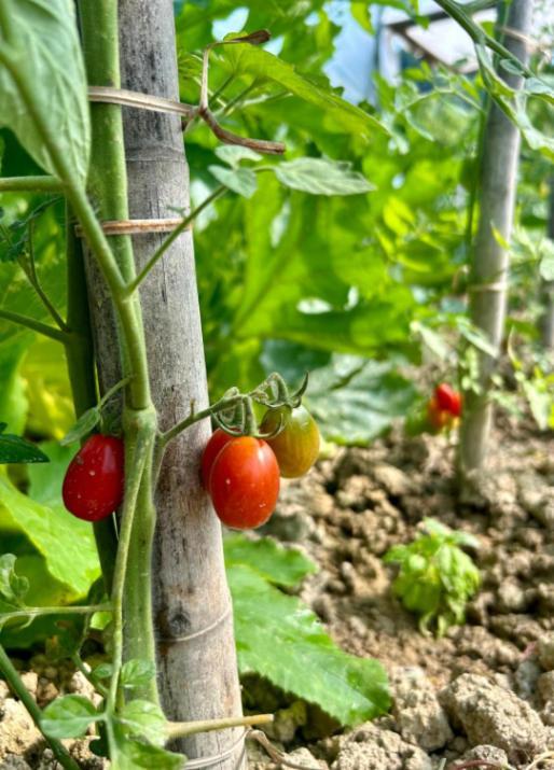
Checking: how far is point column 92, row 352 from my camera right now in cm? Round it.
55 cm
Which is the far one, the ripe red tomato at column 245, row 483 or point column 255, row 640?
Point column 255, row 640
Tell me how far it is between the brown twine at column 137, row 226 and point column 92, row 352. [cm] Round it.
7 cm
